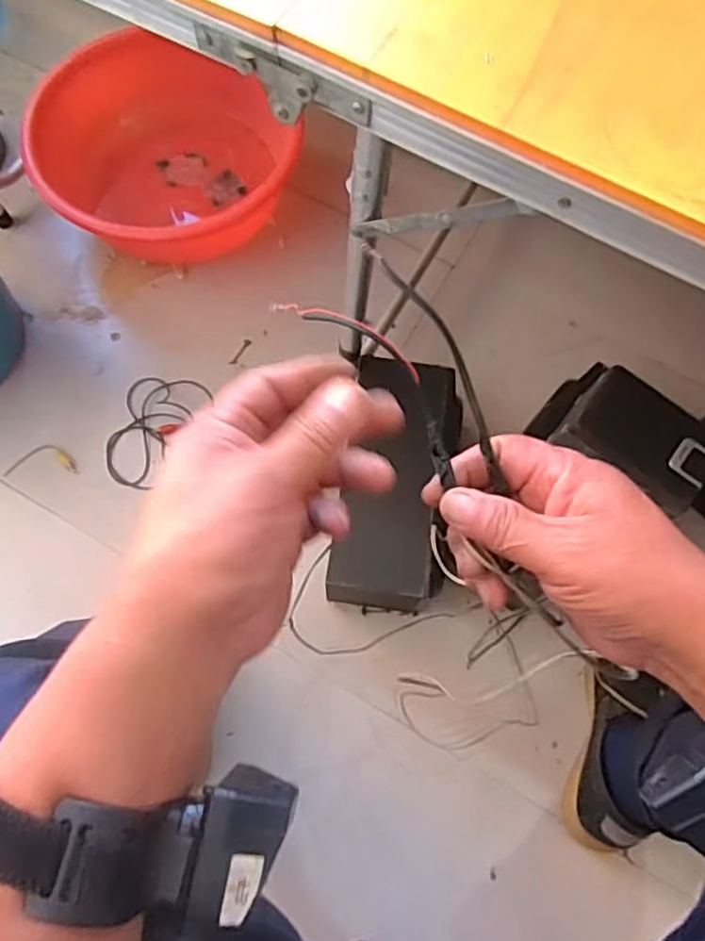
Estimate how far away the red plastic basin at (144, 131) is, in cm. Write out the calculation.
Opposite edges: (31, 97), (277, 203)
Real size ≈ 37.7 cm
Size in the image = √((277 − 31)² + (203 − 97)²) = 268 px
Focal length ≈ 660 px
Distance = focal length × real size / size in the image = 660 × 37.7 / 268 = 92.8 cm
